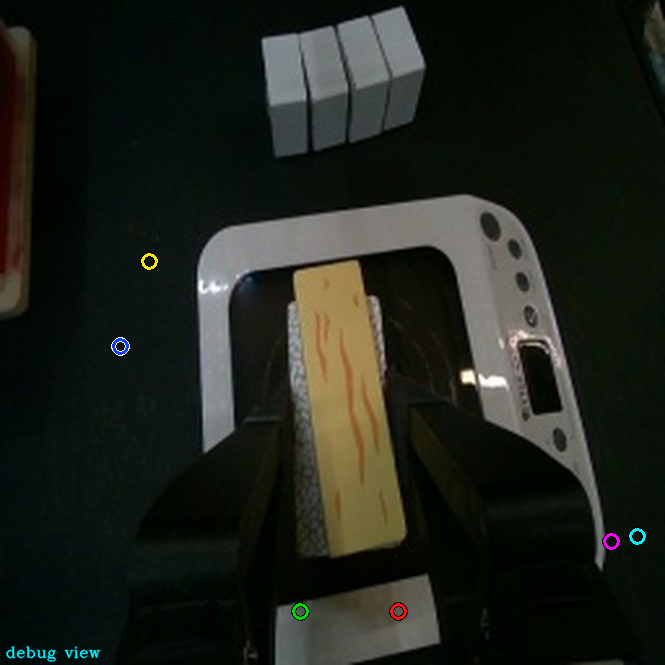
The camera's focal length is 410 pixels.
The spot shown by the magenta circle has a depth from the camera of nineteen centimetres.
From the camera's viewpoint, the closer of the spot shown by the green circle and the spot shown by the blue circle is the spot shown by the green circle.
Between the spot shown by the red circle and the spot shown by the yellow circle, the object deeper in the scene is the spot shown by the yellow circle.
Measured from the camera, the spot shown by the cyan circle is nineteen centimetres away.
